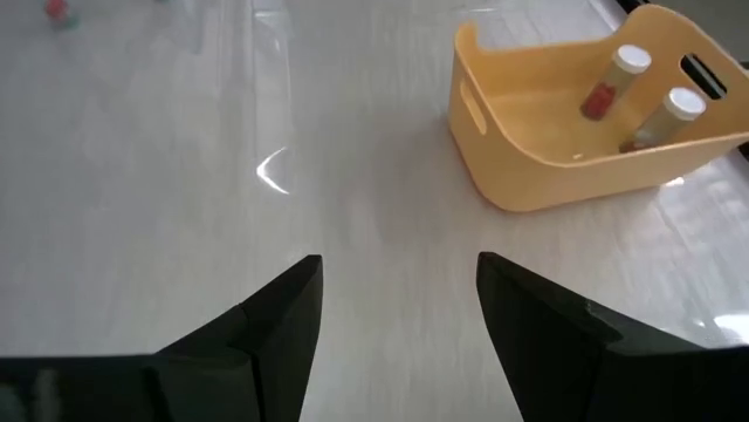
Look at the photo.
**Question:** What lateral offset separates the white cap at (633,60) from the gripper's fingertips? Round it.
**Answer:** right: 19 cm

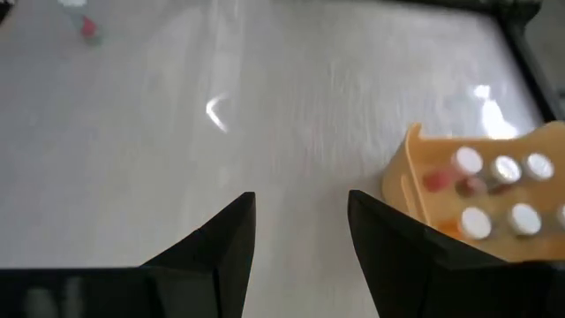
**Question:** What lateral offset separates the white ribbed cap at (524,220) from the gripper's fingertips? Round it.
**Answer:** right: 20 cm

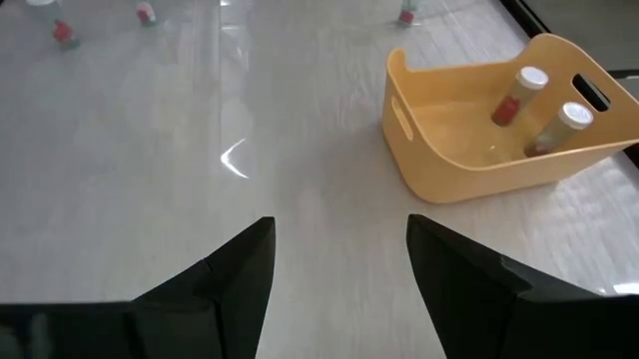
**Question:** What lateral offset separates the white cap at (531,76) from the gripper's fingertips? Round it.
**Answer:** right: 19 cm

